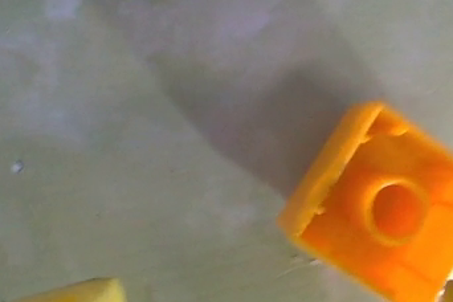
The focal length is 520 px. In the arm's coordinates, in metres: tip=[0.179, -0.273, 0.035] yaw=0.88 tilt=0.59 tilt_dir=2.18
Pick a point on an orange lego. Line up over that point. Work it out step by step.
Orange lego: pixel (388, 207)
Spot straight below the gripper: (262, 247)
Gap right in the image ≈ 0.024 m
Gap up in the image ≈ 0.010 m
Image right, in the arm's axes = (cos(yaw), sin(yaw)) = (cos(0.88), sin(0.88)) = (0.637, 0.771)
Image up, in the arm's axes = (-sin(yaw), cos(yaw)) = (-0.771, 0.637)
Move = gap right * image right + gap up * image up = 0.024 * (0.637, 0.771) + 0.010 * (-0.771, 0.637) = (0.008, 0.025) m
Target = tip + move = (0.179, -0.273) + (0.008, 0.025) = (0.187, -0.248) m
Distance to move = sqrt(0.008^2 + 0.025^2) = 0.026 m
Lined up already (within 0.02 m)? 0.026 >= 0.02, so no
